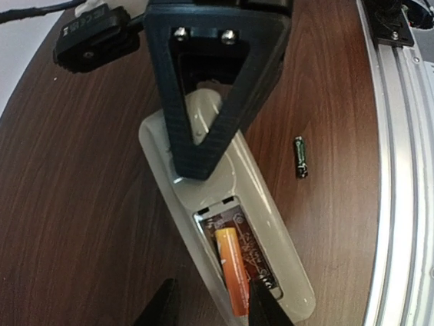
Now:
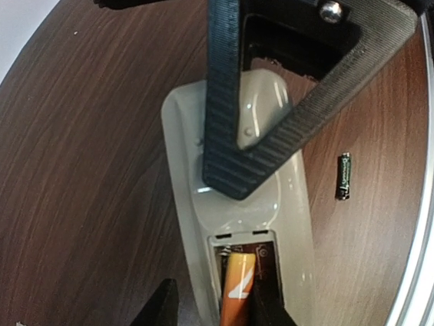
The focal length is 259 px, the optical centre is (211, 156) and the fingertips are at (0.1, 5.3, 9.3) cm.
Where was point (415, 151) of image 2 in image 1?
[365, 123]
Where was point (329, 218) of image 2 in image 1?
[294, 196]
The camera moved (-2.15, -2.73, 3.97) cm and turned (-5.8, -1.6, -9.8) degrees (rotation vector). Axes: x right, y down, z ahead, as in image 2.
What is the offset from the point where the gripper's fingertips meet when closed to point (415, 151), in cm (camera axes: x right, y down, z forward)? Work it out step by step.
Match in image 1: (365, 123)
Lens distortion: too large to triangulate
Estimated depth ≈ 21.1 cm
Right of the camera ≈ 21.2 cm
Down from the camera ≈ -0.6 cm
Offset = (right, down, depth) - fingertips = (21.2, -0.6, 21.1) - (0.1, 5.3, 9.3) = (21.1, -5.9, 11.8) cm
Would closing now pinch that exact spot? no
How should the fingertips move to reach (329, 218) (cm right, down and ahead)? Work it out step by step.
Match in image 1: (294, 196)
Lens distortion: too large to triangulate
Estimated depth ≈ 21.3 cm
Right of the camera ≈ 10.8 cm
Down from the camera ≈ 5.6 cm
Offset = (right, down, depth) - fingertips = (10.8, 5.6, 21.3) - (0.1, 5.3, 9.3) = (10.7, 0.3, 12.0) cm
Would closing now pinch that exact spot? no
